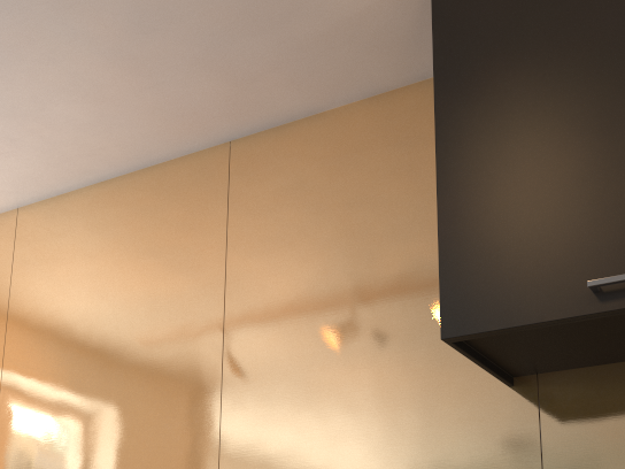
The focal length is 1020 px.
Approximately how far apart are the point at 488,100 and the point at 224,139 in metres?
1.31

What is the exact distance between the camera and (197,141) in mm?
3743

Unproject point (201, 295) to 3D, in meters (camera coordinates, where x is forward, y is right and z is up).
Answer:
(3.54, -0.39, -0.21)

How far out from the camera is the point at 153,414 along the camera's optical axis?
11.4 ft

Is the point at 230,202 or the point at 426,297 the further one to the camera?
the point at 230,202

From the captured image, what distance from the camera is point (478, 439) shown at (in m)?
2.82

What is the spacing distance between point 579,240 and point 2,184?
249 centimetres

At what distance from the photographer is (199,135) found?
146 inches

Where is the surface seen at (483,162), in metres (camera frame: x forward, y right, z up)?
(2.60, 0.42, 0.17)

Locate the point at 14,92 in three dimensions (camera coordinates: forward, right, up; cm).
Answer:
(345, -99, 47)

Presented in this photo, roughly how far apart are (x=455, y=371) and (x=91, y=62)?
1496mm

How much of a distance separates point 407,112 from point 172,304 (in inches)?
41.1

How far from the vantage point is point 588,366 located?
2740mm

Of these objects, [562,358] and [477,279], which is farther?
[562,358]

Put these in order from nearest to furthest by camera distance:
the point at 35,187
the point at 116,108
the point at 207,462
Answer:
the point at 207,462 < the point at 116,108 < the point at 35,187

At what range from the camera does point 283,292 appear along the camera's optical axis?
3366 millimetres

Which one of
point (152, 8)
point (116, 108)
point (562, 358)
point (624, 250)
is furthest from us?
point (116, 108)

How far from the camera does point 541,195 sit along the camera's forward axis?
2.48 metres

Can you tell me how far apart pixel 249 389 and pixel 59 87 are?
1.17 metres

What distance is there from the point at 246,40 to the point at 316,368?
1.02 metres

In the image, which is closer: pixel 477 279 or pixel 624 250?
pixel 624 250

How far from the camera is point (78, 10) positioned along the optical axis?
3.06 metres

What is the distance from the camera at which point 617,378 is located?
2.70 m
